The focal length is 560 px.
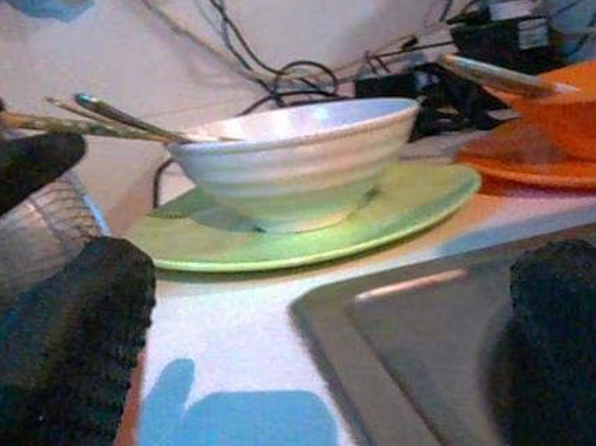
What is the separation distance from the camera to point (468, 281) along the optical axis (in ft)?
0.822

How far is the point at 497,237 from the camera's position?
11.66 inches

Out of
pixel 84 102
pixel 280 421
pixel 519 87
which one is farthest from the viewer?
pixel 519 87

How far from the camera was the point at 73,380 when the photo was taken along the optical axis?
0.070 meters

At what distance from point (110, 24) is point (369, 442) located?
78.0 centimetres

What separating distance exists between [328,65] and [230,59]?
0.502 ft

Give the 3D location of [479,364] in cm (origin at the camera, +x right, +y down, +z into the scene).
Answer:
(6.5, 5.0, 19.5)

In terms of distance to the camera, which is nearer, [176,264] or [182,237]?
[176,264]

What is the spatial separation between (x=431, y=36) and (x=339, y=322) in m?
0.620

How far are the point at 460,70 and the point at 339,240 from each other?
0.137 m

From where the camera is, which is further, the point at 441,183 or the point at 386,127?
the point at 441,183

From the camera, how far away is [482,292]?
0.240m

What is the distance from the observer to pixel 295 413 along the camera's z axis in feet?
0.598

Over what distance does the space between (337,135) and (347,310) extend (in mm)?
90

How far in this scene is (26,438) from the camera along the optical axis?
0.061 meters

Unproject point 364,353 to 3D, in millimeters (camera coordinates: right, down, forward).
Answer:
(25, 48, 206)

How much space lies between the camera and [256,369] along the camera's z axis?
0.212 m

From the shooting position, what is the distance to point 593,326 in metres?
0.077

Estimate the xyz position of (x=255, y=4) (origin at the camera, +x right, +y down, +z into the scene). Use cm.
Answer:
(-6.3, -32.7, 82.9)

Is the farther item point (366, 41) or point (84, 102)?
point (366, 41)

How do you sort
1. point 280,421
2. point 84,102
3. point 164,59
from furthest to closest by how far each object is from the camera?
1. point 164,59
2. point 84,102
3. point 280,421

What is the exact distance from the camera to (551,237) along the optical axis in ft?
0.919

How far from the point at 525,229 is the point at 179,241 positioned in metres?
0.209
